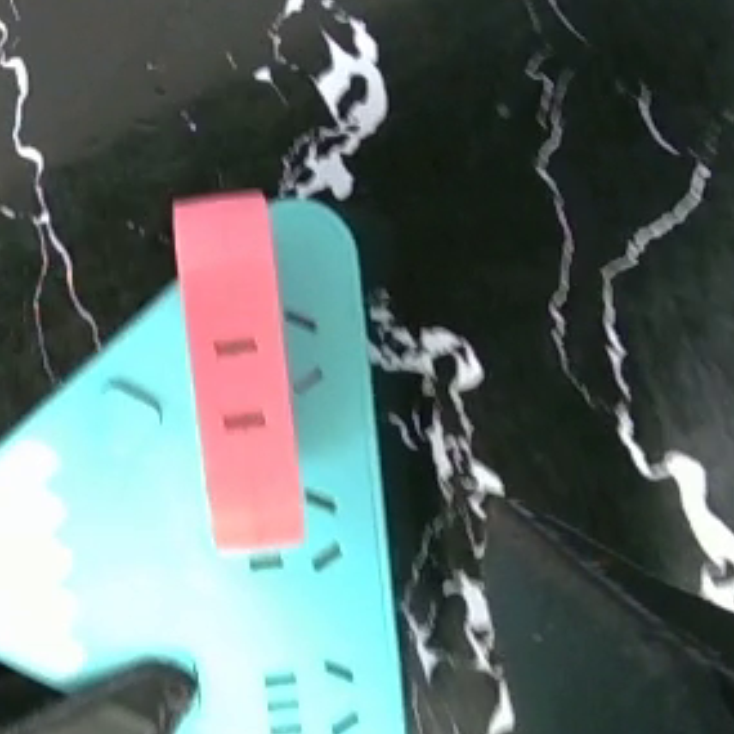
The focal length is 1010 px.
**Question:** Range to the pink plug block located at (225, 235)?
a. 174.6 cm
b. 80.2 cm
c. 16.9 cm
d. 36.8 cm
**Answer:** c

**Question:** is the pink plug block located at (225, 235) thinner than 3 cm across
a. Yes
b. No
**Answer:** a

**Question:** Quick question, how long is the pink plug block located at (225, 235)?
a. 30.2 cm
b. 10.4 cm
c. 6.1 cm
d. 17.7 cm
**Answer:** c

